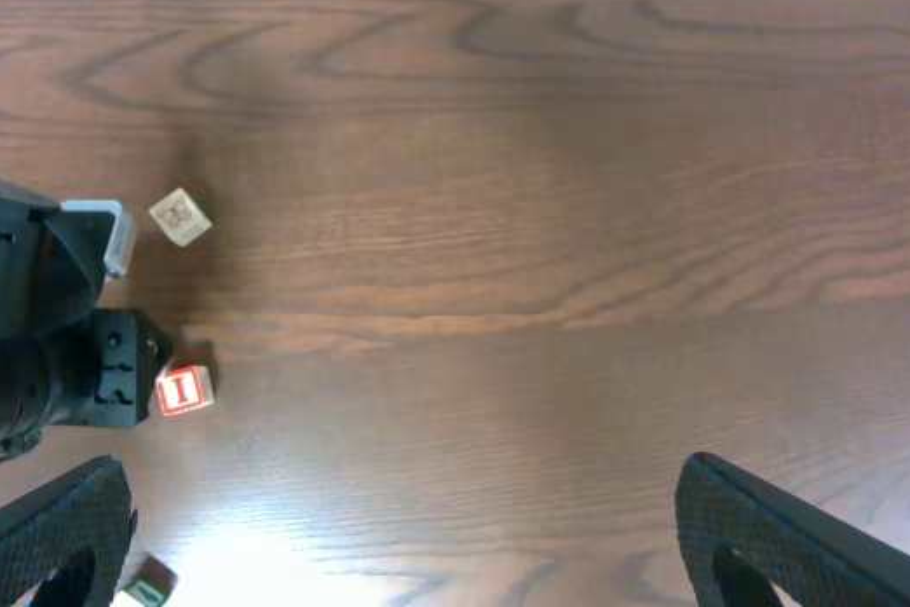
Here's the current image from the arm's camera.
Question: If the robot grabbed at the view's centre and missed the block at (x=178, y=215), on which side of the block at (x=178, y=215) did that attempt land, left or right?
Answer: right

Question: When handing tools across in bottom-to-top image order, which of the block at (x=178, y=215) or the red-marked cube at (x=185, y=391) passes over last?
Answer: the block

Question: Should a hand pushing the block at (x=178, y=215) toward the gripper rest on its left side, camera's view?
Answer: yes

